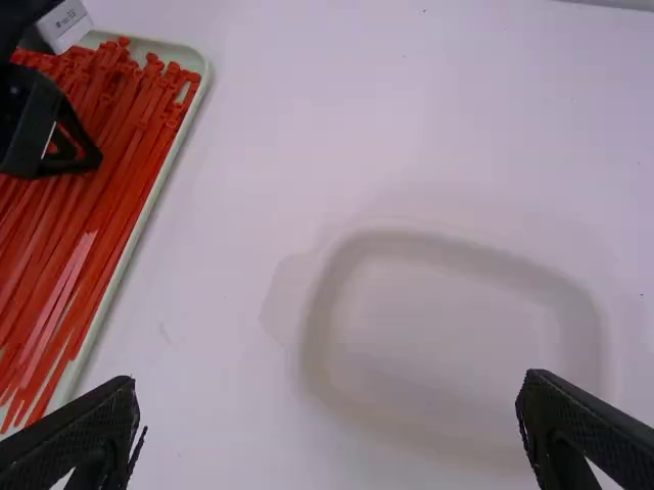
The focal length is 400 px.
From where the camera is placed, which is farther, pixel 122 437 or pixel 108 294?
pixel 108 294

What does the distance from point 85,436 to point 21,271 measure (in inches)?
12.50

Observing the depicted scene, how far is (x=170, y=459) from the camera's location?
27.7 centimetres

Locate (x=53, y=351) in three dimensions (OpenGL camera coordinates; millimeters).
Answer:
(-208, -77, -301)

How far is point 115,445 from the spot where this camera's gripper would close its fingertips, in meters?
0.048

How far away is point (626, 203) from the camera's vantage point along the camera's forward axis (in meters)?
0.302

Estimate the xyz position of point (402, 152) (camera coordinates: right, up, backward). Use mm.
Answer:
(61, 81, -332)

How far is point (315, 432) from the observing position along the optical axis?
0.274 meters

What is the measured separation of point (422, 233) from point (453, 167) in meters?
0.078

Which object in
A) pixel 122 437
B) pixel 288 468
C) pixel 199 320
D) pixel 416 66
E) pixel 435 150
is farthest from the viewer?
pixel 416 66

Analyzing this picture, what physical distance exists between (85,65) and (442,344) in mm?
400

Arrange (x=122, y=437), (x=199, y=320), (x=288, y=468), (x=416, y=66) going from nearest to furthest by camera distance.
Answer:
(x=122, y=437), (x=288, y=468), (x=199, y=320), (x=416, y=66)

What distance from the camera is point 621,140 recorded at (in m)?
0.318

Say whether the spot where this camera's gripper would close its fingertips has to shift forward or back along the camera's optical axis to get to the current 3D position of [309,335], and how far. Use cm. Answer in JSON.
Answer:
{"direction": "forward", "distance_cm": 17.2}

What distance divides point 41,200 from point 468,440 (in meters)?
0.384

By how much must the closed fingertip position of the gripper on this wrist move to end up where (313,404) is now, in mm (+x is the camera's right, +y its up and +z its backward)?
(-11, -74, -184)

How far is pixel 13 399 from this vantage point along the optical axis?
11.55 inches

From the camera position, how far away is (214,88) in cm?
37.0

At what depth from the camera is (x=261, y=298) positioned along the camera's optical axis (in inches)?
12.02

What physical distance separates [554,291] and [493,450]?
0.117m

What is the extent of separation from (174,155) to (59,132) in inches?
3.35

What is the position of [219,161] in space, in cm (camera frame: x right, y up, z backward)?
(-9.4, 7.6, -34.5)

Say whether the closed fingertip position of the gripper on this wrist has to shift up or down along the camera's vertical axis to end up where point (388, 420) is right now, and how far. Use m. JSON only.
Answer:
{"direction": "down", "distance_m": 0.081}

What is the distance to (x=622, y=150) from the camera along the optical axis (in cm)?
31.5

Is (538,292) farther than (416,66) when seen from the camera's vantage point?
No

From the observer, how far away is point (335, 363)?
0.285m

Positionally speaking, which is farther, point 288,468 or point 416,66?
point 416,66
